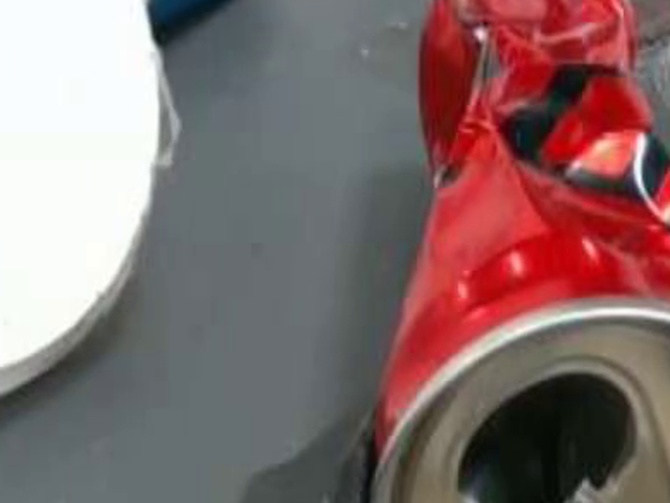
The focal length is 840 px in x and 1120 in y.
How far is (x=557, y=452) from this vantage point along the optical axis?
4.32 inches

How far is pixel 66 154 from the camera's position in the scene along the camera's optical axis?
16.6 cm

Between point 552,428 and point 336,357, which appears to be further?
point 336,357

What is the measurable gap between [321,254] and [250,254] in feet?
0.05

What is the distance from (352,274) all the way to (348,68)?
0.10 meters

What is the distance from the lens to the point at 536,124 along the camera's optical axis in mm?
127

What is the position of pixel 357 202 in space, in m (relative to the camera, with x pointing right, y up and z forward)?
(0.006, 0.009, 0.212)

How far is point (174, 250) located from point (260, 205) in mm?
24

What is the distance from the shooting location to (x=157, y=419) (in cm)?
15.5

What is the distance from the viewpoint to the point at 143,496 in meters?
0.14

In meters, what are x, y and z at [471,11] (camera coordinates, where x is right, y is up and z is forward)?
(0.026, 0.034, 0.162)

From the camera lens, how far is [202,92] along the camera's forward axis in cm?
26.8

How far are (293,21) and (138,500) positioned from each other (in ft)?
0.65

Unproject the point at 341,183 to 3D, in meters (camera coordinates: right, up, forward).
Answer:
(0.002, 0.013, 0.220)

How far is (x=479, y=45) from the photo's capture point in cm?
15.3

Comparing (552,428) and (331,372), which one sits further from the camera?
(331,372)

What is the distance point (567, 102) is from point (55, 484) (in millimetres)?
94

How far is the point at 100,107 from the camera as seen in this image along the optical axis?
17.0cm

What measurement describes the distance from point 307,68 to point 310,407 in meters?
0.14

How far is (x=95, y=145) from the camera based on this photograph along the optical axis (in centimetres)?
17.0
